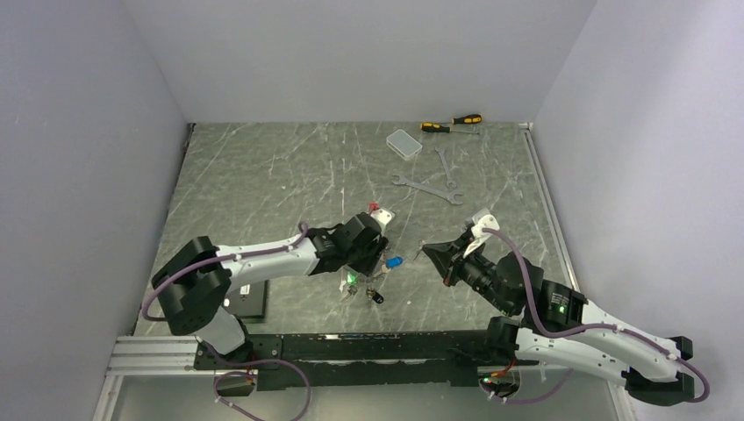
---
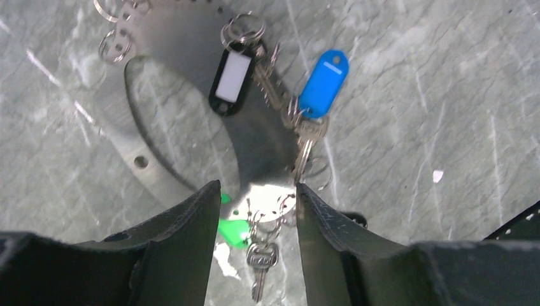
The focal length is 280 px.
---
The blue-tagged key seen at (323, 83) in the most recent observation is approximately 2.2 centimetres in width.
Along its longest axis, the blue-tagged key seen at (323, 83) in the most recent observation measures 5.1 centimetres.
